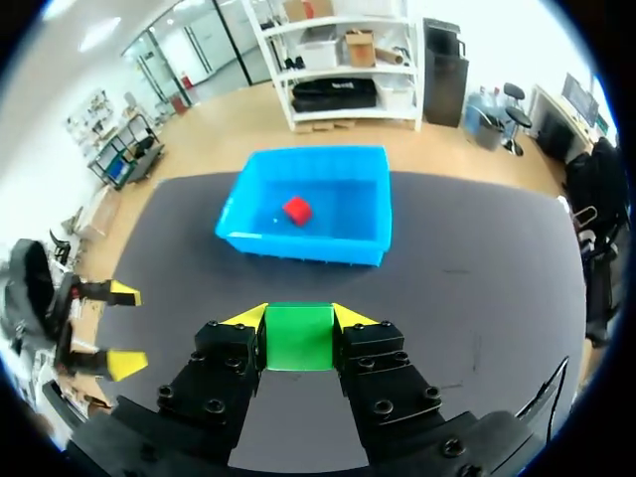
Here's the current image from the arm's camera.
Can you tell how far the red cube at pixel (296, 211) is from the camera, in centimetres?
approx. 30.9 centimetres

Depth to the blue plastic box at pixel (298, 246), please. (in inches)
approx. 10.0 inches

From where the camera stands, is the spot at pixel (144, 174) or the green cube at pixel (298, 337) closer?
the green cube at pixel (298, 337)

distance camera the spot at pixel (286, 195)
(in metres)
approx. 0.369 metres

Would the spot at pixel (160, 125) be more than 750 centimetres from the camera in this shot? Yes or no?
no

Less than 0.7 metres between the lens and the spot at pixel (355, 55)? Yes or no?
no

